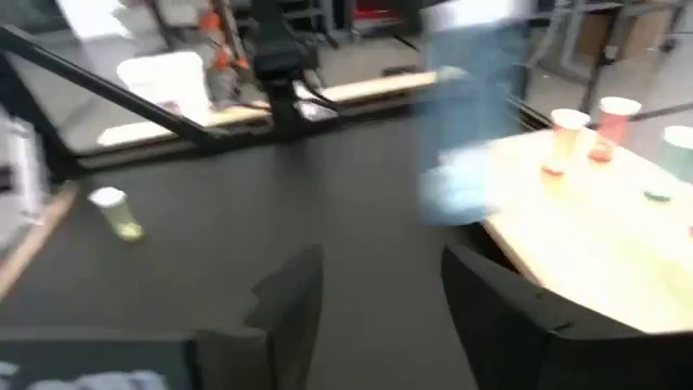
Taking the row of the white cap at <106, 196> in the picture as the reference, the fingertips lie below it.
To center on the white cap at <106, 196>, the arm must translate left.
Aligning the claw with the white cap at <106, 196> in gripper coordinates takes 286 mm left and 83 mm down.
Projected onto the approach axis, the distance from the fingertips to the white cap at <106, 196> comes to 274 mm.
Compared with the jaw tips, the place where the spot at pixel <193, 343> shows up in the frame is lower.
